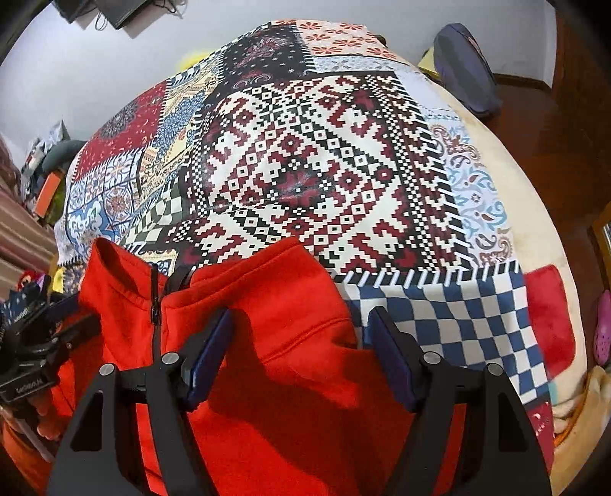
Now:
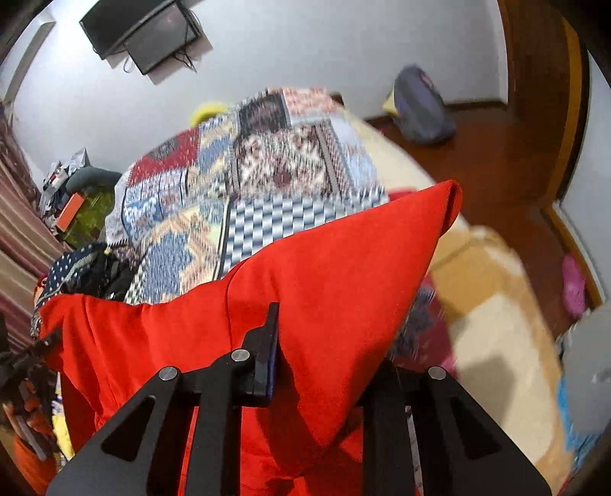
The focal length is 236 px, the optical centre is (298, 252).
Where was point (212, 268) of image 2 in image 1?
hidden
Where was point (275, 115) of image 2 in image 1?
[283, 56]
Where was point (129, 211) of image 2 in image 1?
[72, 221]
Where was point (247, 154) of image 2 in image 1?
[223, 132]
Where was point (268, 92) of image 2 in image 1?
[272, 25]
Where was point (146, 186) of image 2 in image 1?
[90, 182]
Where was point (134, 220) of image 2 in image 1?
[79, 235]
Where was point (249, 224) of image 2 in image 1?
hidden
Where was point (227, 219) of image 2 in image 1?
hidden
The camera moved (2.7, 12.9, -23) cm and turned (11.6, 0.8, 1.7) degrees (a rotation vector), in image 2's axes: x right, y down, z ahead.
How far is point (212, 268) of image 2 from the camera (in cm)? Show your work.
In image 1: hidden, so can't triangulate
Depth by eye ~ 31.2 cm
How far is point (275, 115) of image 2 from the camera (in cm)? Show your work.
In image 1: (283, 56)
Lens distortion: too large to triangulate
Depth by eye ~ 49.1 cm
